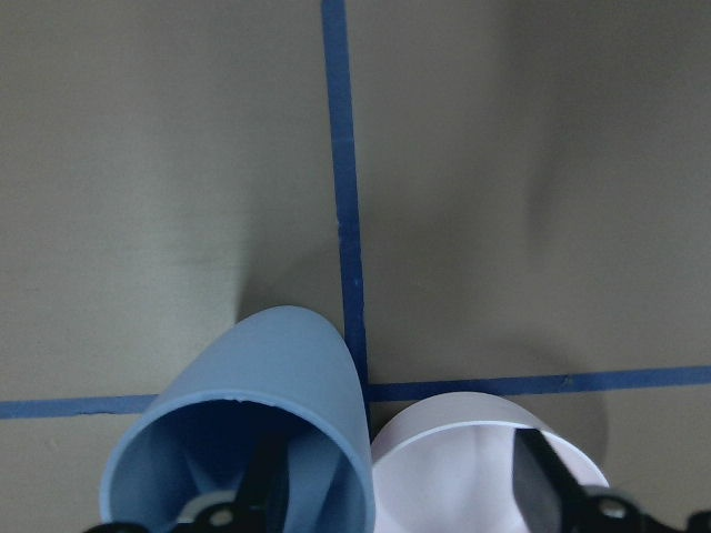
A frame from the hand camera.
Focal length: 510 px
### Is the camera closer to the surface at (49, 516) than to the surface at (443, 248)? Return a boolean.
false

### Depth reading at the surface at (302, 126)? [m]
0.208 m

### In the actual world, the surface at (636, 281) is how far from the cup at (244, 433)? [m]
0.186 m

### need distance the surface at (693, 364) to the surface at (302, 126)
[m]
0.206 m

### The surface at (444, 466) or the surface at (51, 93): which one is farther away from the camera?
the surface at (444, 466)

